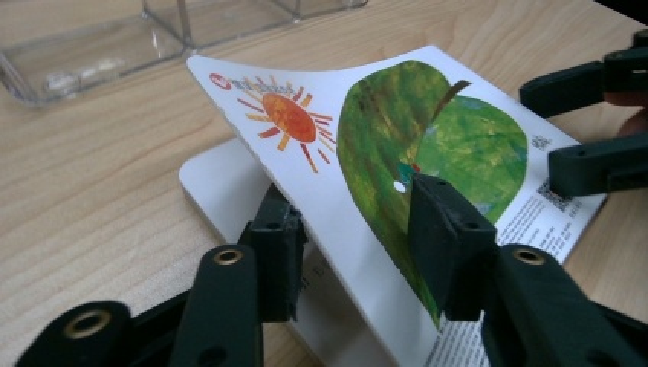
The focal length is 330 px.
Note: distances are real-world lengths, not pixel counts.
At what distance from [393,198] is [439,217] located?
0.03 metres

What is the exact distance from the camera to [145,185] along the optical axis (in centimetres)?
13.6

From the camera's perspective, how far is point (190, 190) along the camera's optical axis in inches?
5.25

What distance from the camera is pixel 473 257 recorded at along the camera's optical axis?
7.1 centimetres

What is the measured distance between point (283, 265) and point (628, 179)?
0.15m

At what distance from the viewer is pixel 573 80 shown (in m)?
0.18

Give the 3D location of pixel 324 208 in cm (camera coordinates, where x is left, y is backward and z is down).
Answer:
(0.0, -9.2, 0.7)

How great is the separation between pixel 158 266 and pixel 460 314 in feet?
0.33

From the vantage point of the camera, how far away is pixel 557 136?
0.18 metres

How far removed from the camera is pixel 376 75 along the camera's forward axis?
0.570 feet

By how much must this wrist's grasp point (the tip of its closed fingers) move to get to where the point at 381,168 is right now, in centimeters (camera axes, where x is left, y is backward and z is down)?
(-1.1, -0.7, -1.3)

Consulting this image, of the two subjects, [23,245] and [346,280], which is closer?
[346,280]

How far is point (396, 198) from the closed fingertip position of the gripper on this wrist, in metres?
0.01

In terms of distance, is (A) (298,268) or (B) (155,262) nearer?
(A) (298,268)

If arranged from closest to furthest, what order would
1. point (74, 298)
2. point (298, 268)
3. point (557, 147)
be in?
point (298, 268), point (74, 298), point (557, 147)

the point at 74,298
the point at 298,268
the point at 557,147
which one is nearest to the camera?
the point at 298,268

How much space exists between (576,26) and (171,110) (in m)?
0.39

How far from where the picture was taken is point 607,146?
0.440 feet

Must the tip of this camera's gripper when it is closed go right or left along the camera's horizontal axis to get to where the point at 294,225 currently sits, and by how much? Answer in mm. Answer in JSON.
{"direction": "left", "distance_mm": 17}

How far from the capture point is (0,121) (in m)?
0.14

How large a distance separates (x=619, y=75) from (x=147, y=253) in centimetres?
24.1

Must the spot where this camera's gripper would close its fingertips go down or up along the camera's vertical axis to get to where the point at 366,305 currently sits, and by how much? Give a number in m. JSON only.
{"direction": "down", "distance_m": 0.023}

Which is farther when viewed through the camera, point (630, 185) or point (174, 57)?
point (174, 57)

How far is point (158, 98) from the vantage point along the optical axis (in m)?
0.17

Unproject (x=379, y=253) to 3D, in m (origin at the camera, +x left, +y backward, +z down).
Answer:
(-0.016, -0.093, 0.019)

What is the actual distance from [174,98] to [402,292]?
14.5cm

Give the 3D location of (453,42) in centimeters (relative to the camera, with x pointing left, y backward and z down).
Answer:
(-10.2, -26.0, -11.2)
